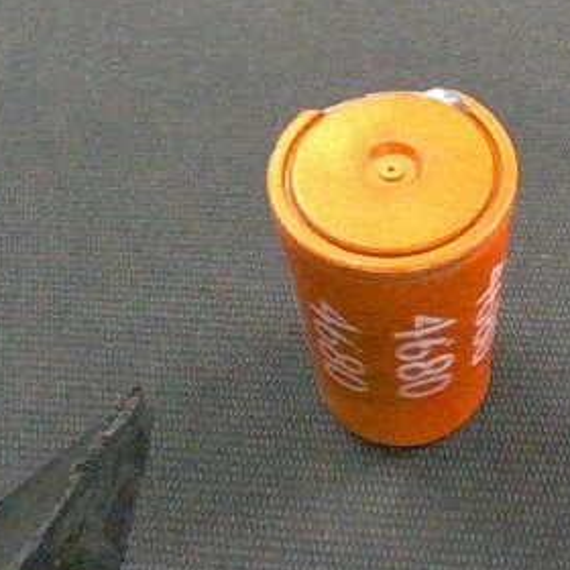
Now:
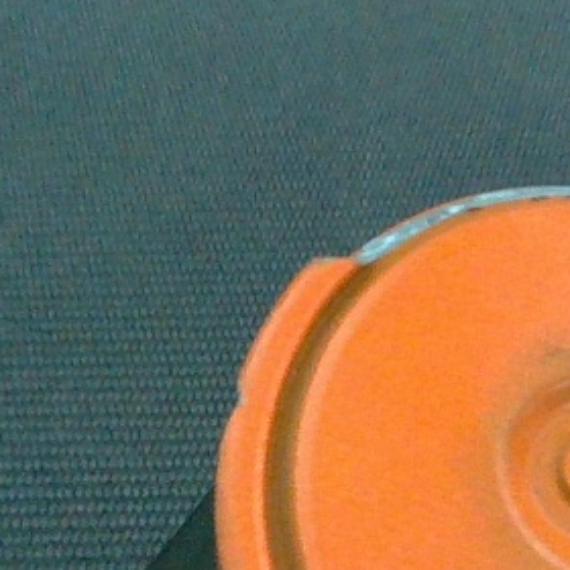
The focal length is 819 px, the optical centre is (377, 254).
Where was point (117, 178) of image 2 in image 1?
[255, 126]
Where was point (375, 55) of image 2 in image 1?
[428, 60]
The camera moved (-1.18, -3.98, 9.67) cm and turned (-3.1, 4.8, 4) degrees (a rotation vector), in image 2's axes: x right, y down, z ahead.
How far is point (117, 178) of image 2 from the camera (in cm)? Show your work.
Match in image 1: (255, 126)
Lens distortion: small
Without the rotation = (255, 126) rotated by (3.1, -4.8, -4) degrees = (172, 89)
Parallax in y = 89 - 178 = -89 px
Pixels from centre = 89 - 254 = -165 px
Depth = (focal length × move down - pixels from centre × move ahead) / parallax = (819 × (-3.98) - (-165) × 9.67) / (-89) = (-3259.62 - (-1595.55)) / (-89) = -1664.07 / (-89) = 18.7 cm
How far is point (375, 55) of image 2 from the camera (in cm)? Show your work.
Match in image 1: (428, 60)
Lens distortion: small
Without the rotation = (428, 60) rotated by (3.1, -4.8, -4) degrees = (344, 12)
Parallax in y = 12 - 55 = -43 px
Pixels from centre = 12 - 254 = -242 px
Depth = (focal length × move down - pixels from centre × move ahead) / parallax = (819 × (-3.98) - (-242) × 9.67) / (-43) = (-3259.62 - (-2340.14)) / (-43) = -919.48 / (-43) = 21.4 cm
